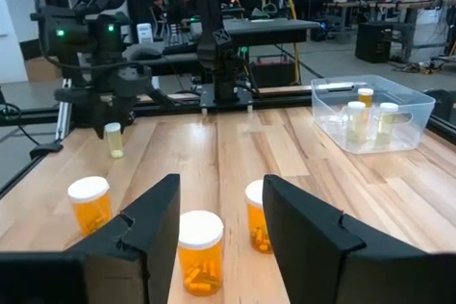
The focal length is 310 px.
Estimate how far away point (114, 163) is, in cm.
54.6
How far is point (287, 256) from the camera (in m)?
0.085
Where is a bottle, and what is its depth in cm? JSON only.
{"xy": [114, 139], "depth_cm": 55.7}
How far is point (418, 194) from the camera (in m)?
0.388
